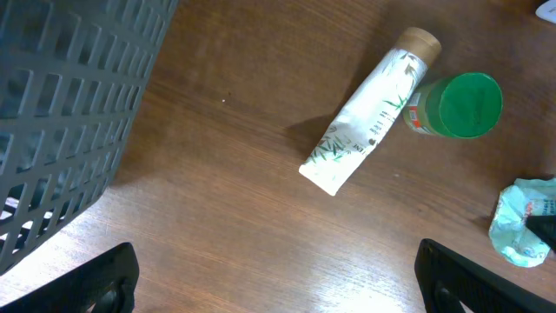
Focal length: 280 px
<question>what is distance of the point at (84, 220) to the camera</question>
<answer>37.0 cm.</answer>
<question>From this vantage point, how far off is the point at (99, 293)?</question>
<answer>That's 7.6 cm.</answer>
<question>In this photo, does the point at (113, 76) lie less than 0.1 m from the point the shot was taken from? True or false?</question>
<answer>False</answer>
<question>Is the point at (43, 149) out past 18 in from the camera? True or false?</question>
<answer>False</answer>
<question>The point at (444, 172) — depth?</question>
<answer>Looks like 37.6 cm.</answer>
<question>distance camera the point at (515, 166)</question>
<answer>The depth is 37.8 cm.</answer>
